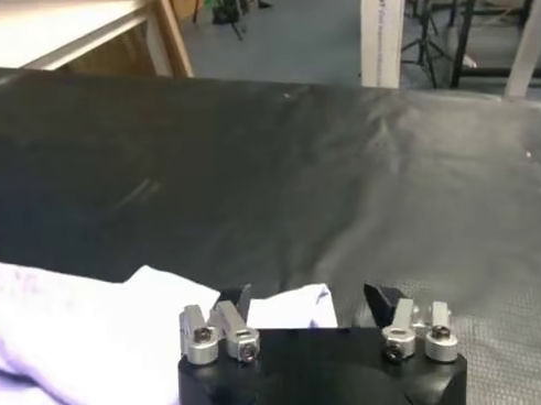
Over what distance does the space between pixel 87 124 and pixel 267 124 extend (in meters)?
0.26

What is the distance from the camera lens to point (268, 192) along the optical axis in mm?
352

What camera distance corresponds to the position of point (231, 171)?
1.268 ft

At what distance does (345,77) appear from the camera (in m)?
2.40

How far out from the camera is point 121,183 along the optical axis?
39.9 cm

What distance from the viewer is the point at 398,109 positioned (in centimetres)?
42.5

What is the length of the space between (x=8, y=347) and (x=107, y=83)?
476mm

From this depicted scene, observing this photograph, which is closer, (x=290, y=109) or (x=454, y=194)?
(x=454, y=194)

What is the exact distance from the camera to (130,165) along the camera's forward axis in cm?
42.2

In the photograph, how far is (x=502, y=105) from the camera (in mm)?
399

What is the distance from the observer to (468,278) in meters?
0.25

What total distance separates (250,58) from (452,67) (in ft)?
4.84

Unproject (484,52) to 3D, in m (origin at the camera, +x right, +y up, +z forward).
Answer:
(1.401, 0.986, 2.297)

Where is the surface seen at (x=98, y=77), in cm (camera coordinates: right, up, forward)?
(-29.1, 21.2, 63.3)

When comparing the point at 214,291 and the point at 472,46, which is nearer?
the point at 214,291

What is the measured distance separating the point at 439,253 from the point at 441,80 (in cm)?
212.9
